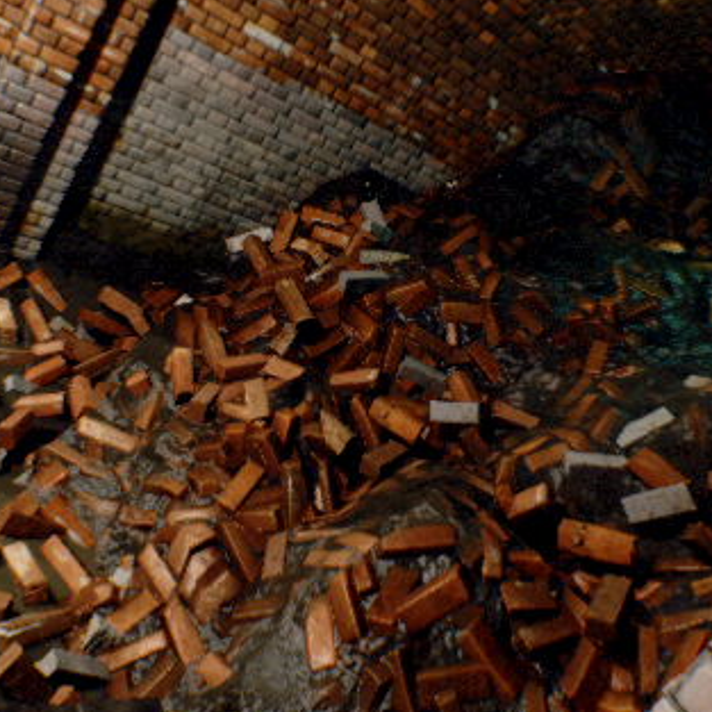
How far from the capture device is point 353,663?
2.95 m

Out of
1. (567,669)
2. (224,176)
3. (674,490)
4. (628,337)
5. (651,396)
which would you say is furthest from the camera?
(224,176)

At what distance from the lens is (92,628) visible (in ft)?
10.7

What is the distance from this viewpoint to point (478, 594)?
2.97 metres

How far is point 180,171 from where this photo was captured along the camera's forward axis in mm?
5107

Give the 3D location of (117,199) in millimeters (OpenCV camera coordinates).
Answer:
(-1696, -1124, 5019)

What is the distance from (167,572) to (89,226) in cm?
274

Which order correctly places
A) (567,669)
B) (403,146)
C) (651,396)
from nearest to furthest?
(567,669) < (651,396) < (403,146)

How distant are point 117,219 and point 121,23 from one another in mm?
1409

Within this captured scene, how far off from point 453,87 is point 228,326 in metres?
2.69

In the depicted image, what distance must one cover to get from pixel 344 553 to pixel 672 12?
478cm

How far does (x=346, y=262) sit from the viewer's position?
4732 mm

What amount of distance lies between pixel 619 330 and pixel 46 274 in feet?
12.2

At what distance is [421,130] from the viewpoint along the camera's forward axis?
19.0 feet

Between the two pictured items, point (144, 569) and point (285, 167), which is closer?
point (144, 569)

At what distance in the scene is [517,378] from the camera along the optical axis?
449cm

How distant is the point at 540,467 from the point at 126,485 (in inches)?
83.0

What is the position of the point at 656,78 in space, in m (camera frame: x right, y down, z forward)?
(2.49, -2.33, 5.95)

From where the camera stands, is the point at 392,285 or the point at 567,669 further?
the point at 392,285

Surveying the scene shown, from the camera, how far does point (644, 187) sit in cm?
596

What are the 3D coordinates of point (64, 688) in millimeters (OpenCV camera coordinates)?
(-1146, 1286, 2949)

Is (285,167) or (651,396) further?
(285,167)

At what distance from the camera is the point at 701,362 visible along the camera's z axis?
13.9 feet
